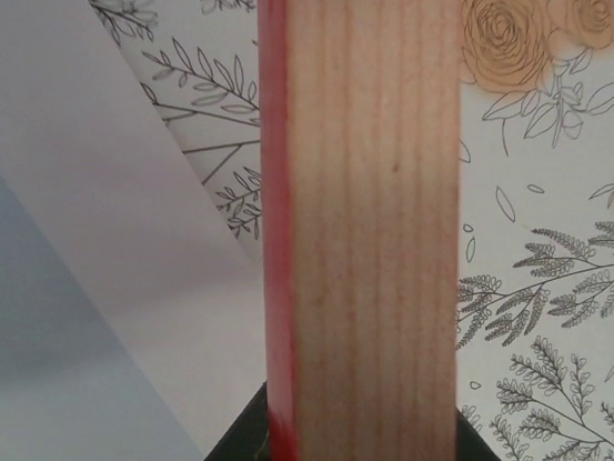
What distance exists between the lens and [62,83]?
0.12 meters

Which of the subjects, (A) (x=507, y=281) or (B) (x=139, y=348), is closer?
(B) (x=139, y=348)

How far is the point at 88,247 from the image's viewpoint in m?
0.12

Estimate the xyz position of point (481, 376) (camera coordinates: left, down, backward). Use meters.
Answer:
(-0.056, 0.047, -0.152)

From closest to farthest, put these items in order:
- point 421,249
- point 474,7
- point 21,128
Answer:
point 421,249 < point 21,128 < point 474,7

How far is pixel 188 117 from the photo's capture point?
12.5 cm

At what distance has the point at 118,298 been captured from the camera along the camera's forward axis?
0.12 meters

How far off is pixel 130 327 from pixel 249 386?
0.03 meters

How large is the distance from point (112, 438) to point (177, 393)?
0.059ft

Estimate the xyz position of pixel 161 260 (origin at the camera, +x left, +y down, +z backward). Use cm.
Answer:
(3.7, 0.8, -12.4)

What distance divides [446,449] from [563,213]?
0.13m

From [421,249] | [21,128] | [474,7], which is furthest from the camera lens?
[474,7]

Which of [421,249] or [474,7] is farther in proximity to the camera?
[474,7]

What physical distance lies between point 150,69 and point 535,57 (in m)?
0.12

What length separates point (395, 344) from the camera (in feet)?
0.19

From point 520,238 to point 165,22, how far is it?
12.4cm

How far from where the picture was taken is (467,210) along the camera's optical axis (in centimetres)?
14.9

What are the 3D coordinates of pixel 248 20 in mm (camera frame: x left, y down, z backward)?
(16, -56, -128)

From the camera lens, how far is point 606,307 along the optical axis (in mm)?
166

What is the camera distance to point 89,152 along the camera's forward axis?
0.12 metres

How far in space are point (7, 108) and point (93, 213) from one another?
0.03 meters

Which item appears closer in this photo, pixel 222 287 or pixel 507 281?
pixel 222 287

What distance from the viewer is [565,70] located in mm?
158
